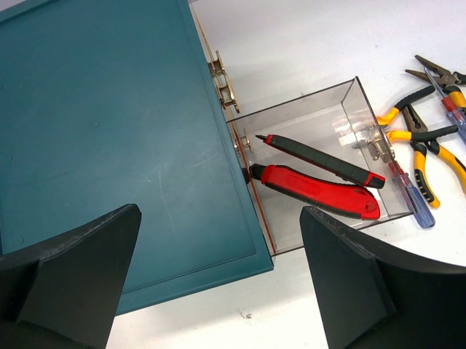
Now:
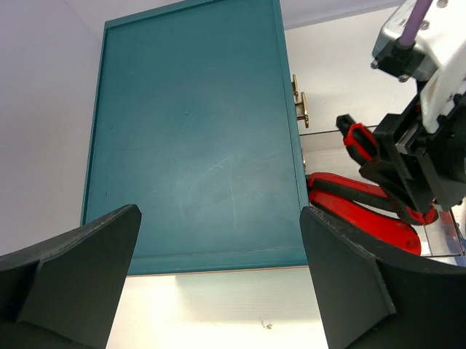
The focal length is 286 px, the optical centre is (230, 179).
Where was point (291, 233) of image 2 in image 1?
[240, 240]
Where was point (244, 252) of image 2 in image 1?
[193, 273]
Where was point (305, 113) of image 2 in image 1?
[232, 97]
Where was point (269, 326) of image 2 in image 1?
[248, 316]
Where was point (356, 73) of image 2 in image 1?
[284, 35]
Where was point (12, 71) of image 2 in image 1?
out of view
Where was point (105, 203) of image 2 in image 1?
hidden
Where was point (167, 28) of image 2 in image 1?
[51, 23]
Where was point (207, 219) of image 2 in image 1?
[145, 244]
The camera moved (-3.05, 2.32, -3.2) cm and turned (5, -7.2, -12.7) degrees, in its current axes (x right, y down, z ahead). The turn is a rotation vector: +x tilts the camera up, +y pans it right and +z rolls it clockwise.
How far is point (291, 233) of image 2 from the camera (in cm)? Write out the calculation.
In image 1: (240, 240)
Lens distortion: small
Without the rotation = (240, 240) rotated by (-5, 7.2, 12.7) degrees = (260, 272)
Parallax in y = 272 − 233 = 39 px
Pixels from centre = 272 − 179 = 93 px
Depth = (focal length × move down − pixels from centre × move ahead) / parallax = (286 × 2.32 − 93 × (-3.2)) / 39 = (663.52 − (-297.6)) / 39 = 961.12 / 39 = 24.6 cm
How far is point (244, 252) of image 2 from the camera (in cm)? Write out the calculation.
In image 1: (193, 273)
Lens distortion: small
Without the rotation = (193, 273) rotated by (-5, 7.2, 12.7) degrees = (205, 293)
Parallax in y = 293 − 252 = 41 px
Pixels from centre = 293 − 179 = 114 px
Depth = (focal length × move down − pixels from centre × move ahead) / parallax = (286 × 2.32 − 114 × (-3.2)) / 41 = (663.52 − (-364.8)) / 41 = 1028.32 / 41 = 25.1 cm
